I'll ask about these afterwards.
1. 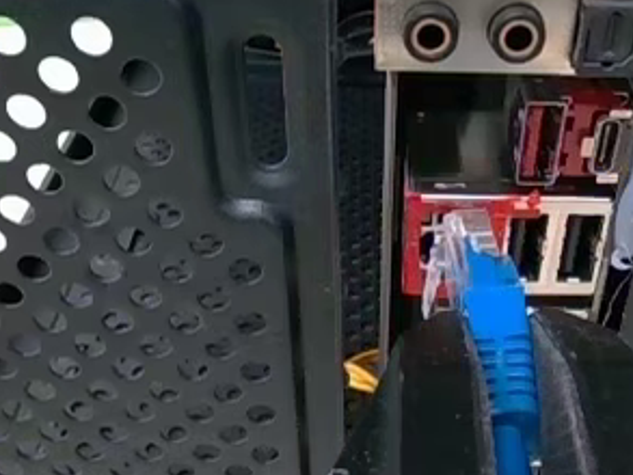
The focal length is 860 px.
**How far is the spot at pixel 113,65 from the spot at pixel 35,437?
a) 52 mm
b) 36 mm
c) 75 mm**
c

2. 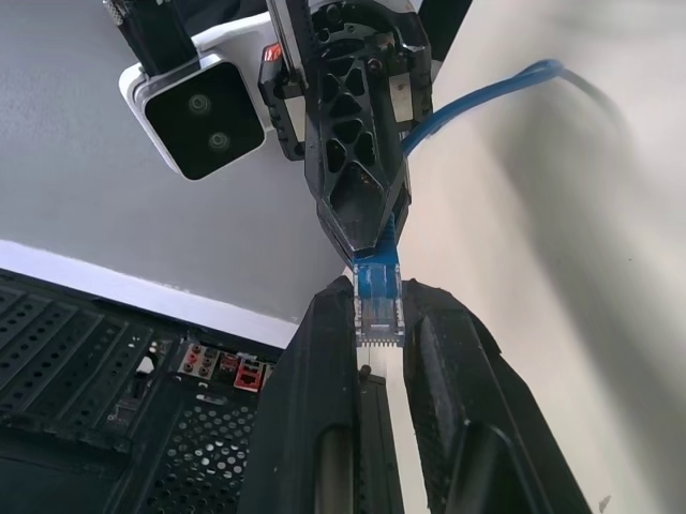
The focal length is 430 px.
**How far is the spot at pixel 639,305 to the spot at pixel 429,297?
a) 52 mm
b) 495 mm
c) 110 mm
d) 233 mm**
c

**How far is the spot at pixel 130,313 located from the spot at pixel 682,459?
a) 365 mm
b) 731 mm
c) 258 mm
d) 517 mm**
a

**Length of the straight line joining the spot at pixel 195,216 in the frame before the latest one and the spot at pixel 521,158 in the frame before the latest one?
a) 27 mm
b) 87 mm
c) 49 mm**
c

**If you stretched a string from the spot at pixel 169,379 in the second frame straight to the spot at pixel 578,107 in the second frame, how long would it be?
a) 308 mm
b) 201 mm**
a

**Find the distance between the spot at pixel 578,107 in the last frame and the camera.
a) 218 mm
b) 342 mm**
a

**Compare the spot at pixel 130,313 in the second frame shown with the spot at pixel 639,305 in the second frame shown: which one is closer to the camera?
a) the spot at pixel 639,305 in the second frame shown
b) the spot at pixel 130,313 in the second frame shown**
a

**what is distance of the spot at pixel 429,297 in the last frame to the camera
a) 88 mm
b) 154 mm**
a

